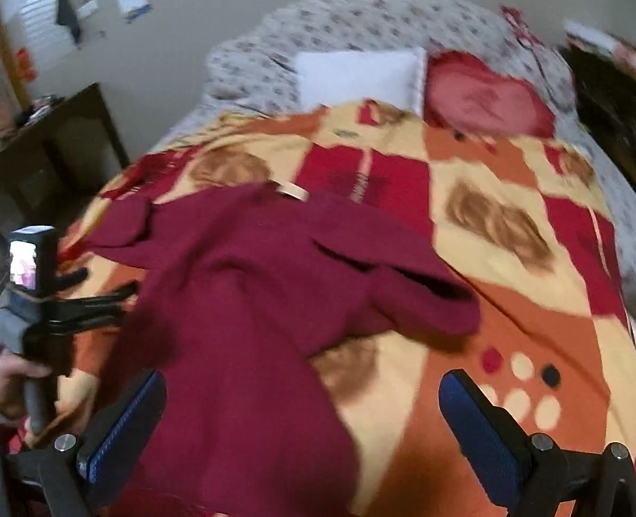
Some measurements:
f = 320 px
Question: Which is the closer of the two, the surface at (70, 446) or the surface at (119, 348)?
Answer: surface at (70, 446)

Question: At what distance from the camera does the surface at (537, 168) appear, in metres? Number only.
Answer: 0.571

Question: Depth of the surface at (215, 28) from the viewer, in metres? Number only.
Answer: 1.162

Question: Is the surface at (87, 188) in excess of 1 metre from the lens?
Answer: Yes

